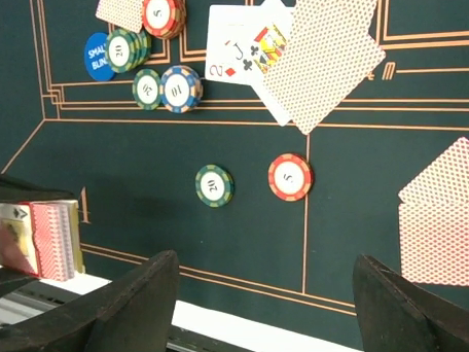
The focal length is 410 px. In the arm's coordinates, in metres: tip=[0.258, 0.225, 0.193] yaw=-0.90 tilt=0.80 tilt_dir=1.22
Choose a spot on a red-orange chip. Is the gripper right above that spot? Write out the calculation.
Red-orange chip: at (290, 172)
Where the gripper would land: (385, 188)
Gap right in the image ≈ -0.078 m
Gap up in the image ≈ 0.010 m
Image right, in the arm's axes = (cos(yaw), sin(yaw)) = (cos(-0.90), sin(-0.90)) = (0.622, -0.783)
Image up, in the arm's axes = (-sin(yaw), cos(yaw)) = (0.783, 0.622)
Move = gap right · image right + gap up · image up = -0.078 · (0.622, -0.783) + 0.010 · (0.783, 0.622) = (-0.041, 0.067) m
Target = tip + move = (0.258, 0.225) + (-0.041, 0.067) = (0.217, 0.292) m
Length of the move = √((-0.041)² + 0.067²) = 0.079 m
Lined up (within 0.02 m)? 0.079 ≥ 0.02, so no
